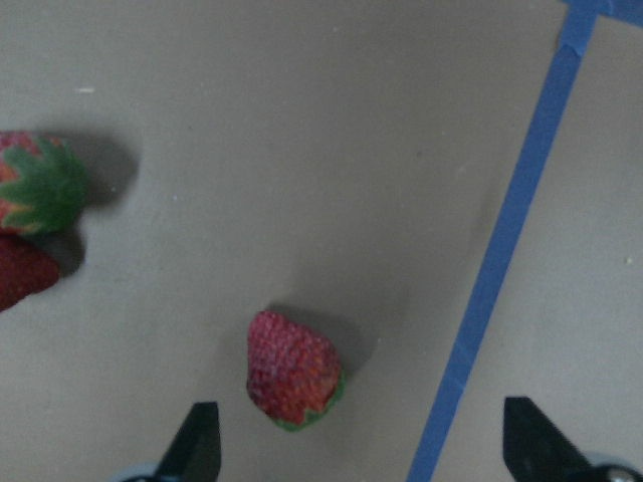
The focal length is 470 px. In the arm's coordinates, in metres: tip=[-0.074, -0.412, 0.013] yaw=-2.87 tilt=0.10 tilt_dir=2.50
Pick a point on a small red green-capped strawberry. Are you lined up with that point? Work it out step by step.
Small red green-capped strawberry: at (43, 178)
Where the gripper would land: (352, 384)
Error right in the image ≈ -0.089 m
Error up in the image ≈ 0.082 m
Image right, in the arm's axes = (cos(yaw), sin(yaw)) = (cos(-2.87), sin(-2.87)) = (-0.963, -0.268)
Image up, in the arm's axes = (-sin(yaw), cos(yaw)) = (0.268, -0.963)
Move = error right · image right + error up · image up = -0.089 · (-0.963, -0.268) + 0.082 · (0.268, -0.963) = (0.108, -0.055) m
Goal = tip + move = (-0.074, -0.412) + (0.108, -0.055) = (0.034, -0.467) m
Length of the move = √(0.108² + (-0.055)²) = 0.121 m
Lined up (within 0.02 m)? 0.121 ≥ 0.02, so no
